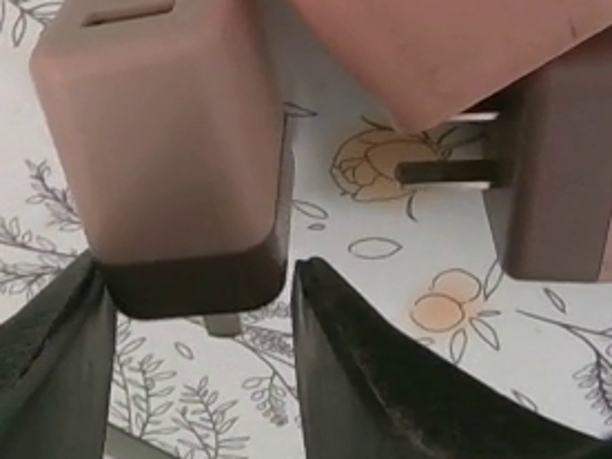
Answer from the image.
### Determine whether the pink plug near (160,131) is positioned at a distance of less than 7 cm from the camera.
No.

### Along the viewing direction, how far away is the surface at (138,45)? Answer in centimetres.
Around 10.4 cm.

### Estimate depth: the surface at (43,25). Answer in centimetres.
Around 14.3 cm.

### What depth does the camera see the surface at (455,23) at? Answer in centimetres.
Around 11.1 cm.

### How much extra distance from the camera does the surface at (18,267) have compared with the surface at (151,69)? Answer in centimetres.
Around 7.5 cm.

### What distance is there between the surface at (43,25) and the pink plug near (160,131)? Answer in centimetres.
Around 4.8 cm.

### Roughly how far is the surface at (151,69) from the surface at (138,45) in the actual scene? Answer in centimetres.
Around 0.3 cm.

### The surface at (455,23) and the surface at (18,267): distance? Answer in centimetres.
Around 11.0 cm.

